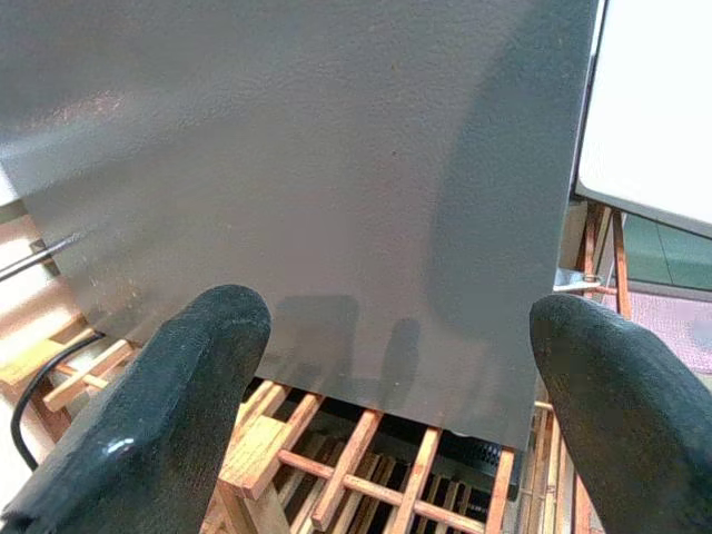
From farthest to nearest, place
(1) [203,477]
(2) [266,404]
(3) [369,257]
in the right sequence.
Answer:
(2) [266,404], (3) [369,257], (1) [203,477]

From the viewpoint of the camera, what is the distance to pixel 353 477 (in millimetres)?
288

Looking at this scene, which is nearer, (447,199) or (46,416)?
(447,199)

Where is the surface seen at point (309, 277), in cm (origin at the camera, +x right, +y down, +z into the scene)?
(-2.8, 0.6, 27.2)

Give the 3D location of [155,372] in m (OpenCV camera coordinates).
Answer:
(-0.029, 0.015, 0.064)

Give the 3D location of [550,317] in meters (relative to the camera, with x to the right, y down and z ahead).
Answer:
(0.041, 0.011, 0.096)

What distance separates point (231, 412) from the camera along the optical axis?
0.086 meters

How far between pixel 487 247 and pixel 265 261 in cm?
13.7

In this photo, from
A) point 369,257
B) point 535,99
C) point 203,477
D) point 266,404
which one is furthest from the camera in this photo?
point 266,404

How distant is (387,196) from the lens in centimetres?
22.0

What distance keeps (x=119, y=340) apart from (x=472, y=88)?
1.300 feet

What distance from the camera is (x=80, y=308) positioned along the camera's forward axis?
435 mm

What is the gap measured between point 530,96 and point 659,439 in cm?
14.3

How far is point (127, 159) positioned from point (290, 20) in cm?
15.3

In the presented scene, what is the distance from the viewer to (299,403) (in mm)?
360

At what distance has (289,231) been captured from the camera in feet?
0.849

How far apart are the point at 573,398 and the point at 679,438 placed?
27mm

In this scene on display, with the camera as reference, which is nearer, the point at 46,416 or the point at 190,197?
the point at 190,197

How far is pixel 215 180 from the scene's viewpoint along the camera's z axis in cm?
26.2

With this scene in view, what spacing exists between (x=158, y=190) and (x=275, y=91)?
4.70 inches

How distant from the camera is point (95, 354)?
44.1cm

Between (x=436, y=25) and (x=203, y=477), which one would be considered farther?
(x=436, y=25)

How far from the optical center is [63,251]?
0.389m
